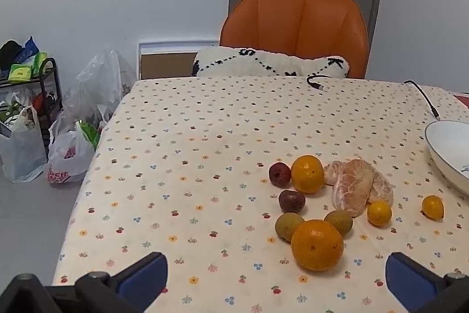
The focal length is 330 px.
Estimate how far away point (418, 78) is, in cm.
152.5
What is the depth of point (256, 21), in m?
1.013
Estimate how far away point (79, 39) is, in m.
1.478
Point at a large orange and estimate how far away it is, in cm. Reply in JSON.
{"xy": [317, 244], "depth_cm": 25.8}
